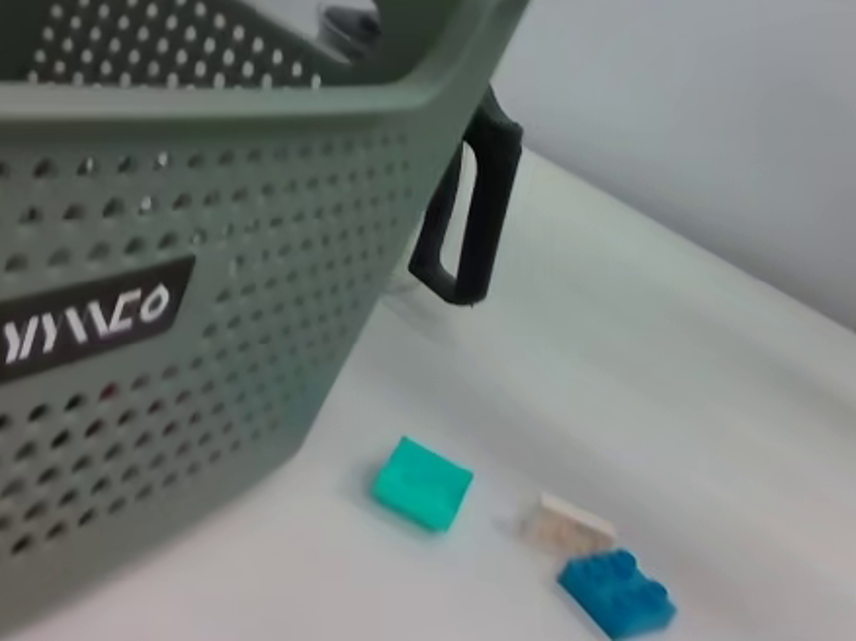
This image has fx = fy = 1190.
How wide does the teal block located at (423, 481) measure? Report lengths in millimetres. 32 mm
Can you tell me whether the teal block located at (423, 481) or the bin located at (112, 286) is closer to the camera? The bin
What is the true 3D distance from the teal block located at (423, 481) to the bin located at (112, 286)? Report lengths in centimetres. 21.2 cm
